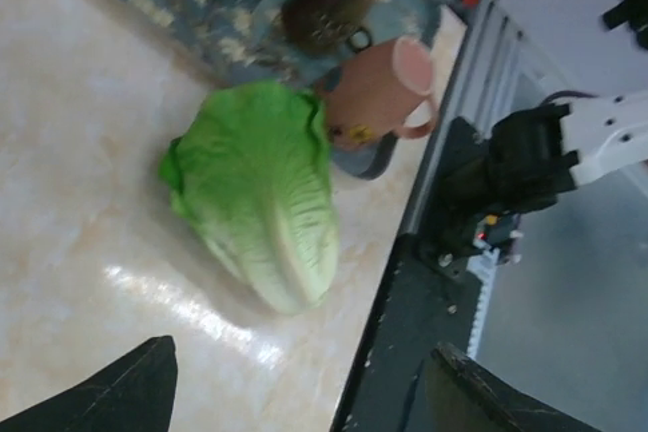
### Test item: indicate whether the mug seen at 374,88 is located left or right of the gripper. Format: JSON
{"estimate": "right"}

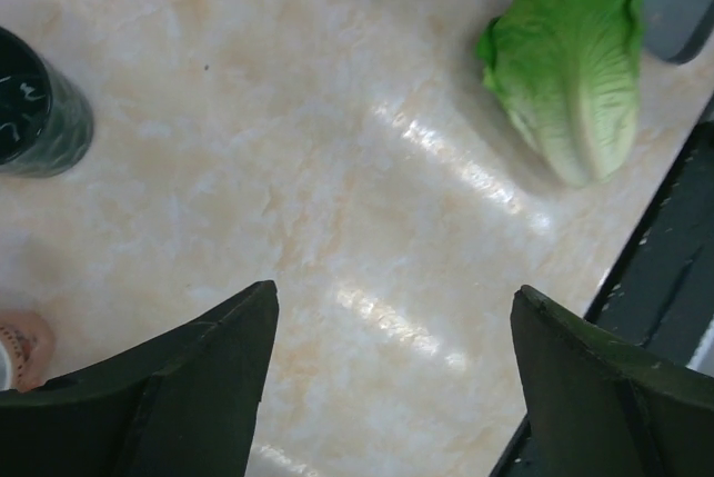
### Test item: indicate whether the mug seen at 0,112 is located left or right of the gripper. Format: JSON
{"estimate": "left"}

